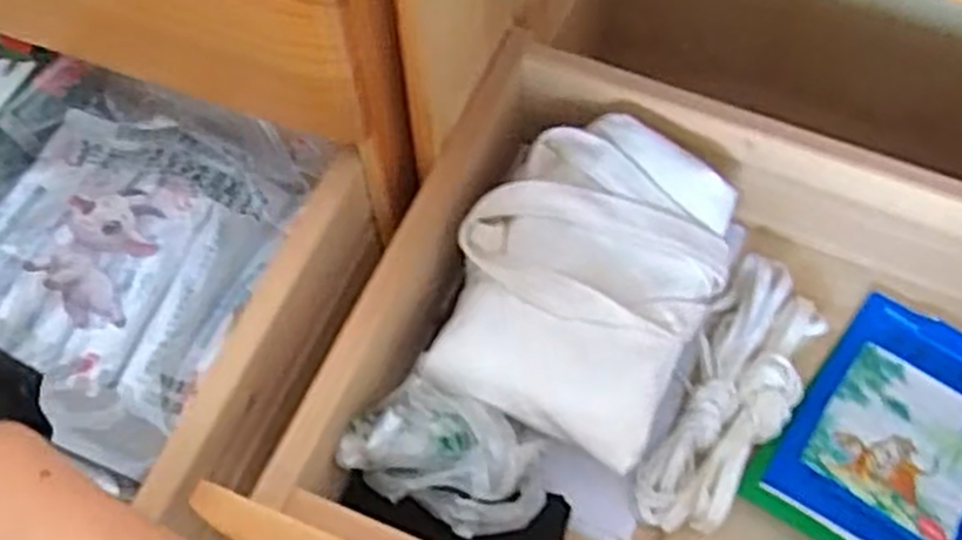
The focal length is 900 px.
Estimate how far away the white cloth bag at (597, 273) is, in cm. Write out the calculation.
Endpoints: (655, 129), (510, 418)
Physical span ≈ 17.7 cm
Span in the image = √((655 − 510)² + (418 − 129)²) = 323 px
Distance = focal length × physical span / span in the image = 900 × 17.7 / 323 = 49.3 cm
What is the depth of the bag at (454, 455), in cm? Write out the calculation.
Endpoints: (362, 414), (544, 506)
Physical span ≈ 9.8 cm
Span in the image = √((544 − 362)² + (506 − 414)²) = 204 px
Distance = focal length × physical span / span in the image = 900 × 9.8 / 204 = 43.2 cm
